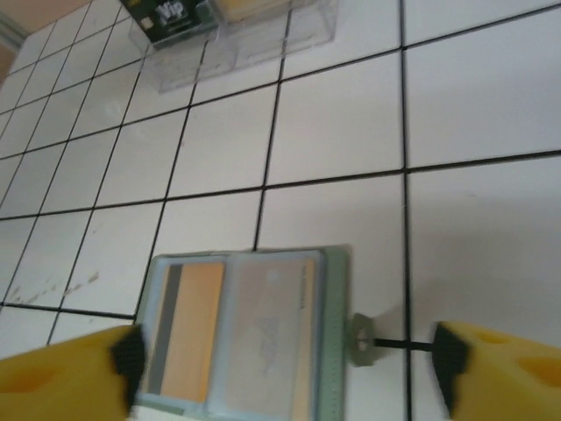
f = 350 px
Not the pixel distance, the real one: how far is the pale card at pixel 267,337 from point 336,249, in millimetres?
66 mm
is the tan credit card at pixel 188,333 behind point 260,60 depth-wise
no
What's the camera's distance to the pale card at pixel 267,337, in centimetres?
20.2 cm
